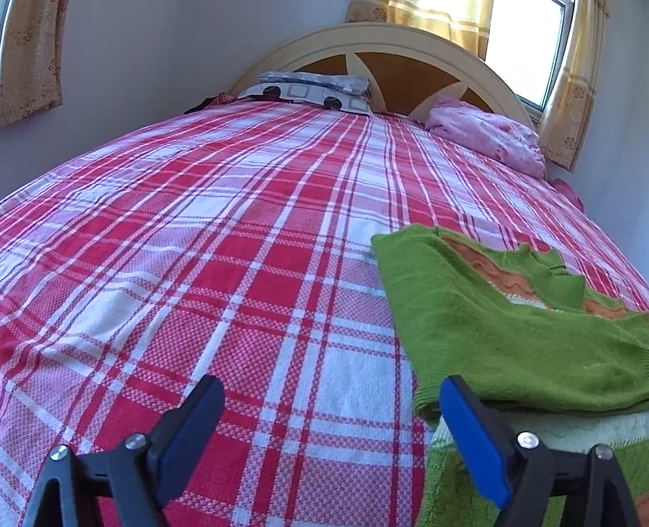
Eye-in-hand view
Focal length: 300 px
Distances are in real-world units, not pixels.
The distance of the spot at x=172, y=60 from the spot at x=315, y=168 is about 164.1 cm.
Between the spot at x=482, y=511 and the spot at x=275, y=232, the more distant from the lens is the spot at x=275, y=232.
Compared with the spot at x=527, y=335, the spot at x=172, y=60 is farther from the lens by 112.3 cm.
